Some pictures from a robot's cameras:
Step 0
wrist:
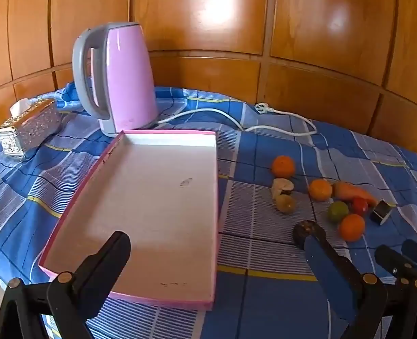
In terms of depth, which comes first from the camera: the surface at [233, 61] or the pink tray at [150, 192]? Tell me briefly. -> The nearer one is the pink tray at [150, 192].
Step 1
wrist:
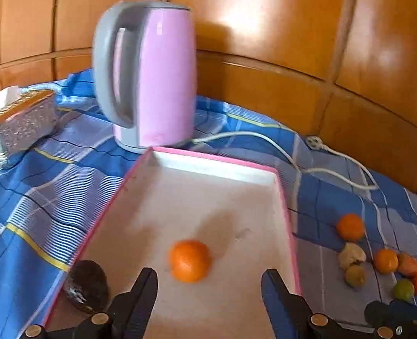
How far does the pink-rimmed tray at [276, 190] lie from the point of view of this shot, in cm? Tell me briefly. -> It's 29.3 cm away.
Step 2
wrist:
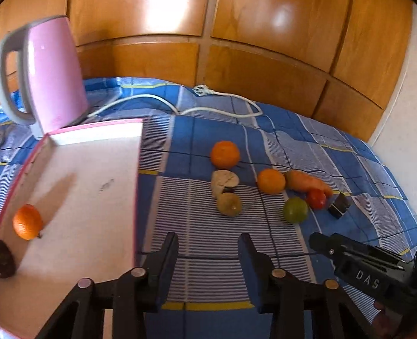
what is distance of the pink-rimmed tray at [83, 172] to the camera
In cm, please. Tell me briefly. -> It's roughly 20.5 cm from the lens.
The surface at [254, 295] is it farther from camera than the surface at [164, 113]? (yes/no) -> no
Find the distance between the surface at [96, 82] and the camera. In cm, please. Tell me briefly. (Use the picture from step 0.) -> It's roughly 33.8 cm from the lens.
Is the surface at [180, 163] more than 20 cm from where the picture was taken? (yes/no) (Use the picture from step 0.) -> yes
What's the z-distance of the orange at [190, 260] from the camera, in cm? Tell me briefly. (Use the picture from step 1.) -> It's 17.3 cm away.
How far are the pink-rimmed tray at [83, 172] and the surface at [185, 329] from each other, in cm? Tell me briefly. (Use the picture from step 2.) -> Around 22.0 cm.
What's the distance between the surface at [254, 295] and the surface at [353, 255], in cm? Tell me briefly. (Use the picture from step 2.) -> It comes to 8.8 cm.
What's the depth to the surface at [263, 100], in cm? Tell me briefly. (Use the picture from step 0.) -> 55.4 cm.
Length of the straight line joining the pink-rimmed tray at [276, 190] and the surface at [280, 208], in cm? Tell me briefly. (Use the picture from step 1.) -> Around 3.4 cm.
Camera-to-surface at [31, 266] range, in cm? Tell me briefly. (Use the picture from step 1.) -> Around 16.8 cm.
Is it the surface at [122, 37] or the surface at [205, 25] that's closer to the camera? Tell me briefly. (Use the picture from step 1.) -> I'd say the surface at [122, 37].
